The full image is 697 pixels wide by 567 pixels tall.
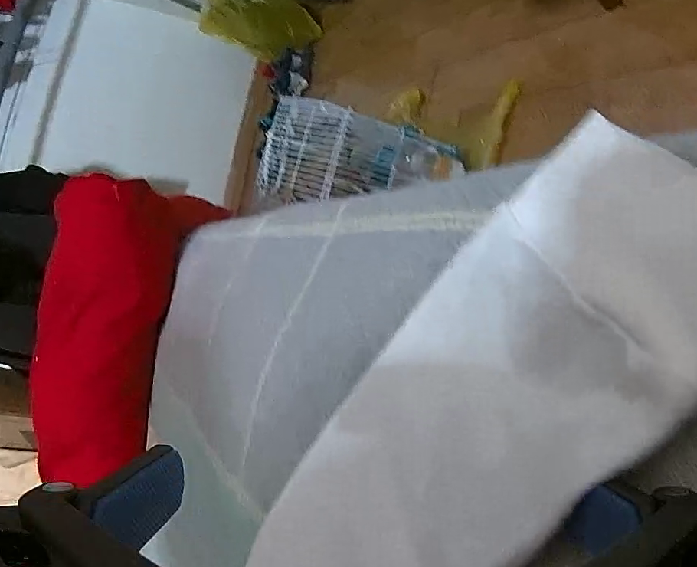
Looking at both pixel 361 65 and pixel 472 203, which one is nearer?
pixel 472 203

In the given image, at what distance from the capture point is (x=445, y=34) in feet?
4.059

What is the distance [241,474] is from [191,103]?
2.390 metres

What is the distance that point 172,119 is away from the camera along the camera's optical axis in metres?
2.386

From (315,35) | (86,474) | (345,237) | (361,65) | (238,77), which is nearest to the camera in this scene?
(345,237)

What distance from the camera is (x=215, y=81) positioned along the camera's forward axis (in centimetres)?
244.5

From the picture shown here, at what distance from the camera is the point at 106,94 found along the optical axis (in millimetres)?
2257

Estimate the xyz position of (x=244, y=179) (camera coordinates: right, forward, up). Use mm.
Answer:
(-431, 2322, 433)

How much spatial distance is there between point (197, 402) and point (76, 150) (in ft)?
7.239

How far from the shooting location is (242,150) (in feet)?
7.957

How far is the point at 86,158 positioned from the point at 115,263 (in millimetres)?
1949

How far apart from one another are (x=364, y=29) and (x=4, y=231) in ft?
4.459

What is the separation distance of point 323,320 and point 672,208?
0.175m

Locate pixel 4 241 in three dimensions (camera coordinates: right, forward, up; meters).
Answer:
(-1.152, 1.663, 0.155)

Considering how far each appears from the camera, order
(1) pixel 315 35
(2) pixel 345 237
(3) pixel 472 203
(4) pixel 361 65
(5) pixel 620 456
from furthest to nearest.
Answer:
(1) pixel 315 35
(4) pixel 361 65
(2) pixel 345 237
(3) pixel 472 203
(5) pixel 620 456

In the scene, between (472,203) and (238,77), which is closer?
(472,203)

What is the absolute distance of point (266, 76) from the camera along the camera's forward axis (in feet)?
7.781

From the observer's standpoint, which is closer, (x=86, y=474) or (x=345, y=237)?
(x=345, y=237)

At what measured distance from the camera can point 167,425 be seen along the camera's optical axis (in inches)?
20.46

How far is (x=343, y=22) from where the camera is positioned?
182.4cm

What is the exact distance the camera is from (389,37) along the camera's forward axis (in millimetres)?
1494

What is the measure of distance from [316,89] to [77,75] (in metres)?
1.140

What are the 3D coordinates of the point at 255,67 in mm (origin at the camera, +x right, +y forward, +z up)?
(-433, 2490, 1004)
